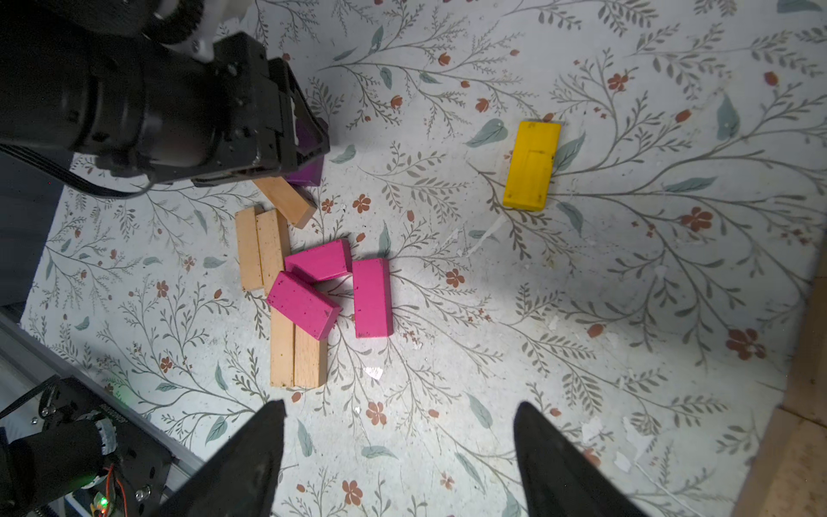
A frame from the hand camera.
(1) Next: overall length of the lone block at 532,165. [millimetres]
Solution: It's about 63 mm long.
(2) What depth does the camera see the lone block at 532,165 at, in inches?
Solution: The camera is 8 in from the lone block at 532,165.
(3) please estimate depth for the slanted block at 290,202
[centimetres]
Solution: That's 27 cm.
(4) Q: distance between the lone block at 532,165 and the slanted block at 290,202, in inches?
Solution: Roughly 8 in in a straight line.
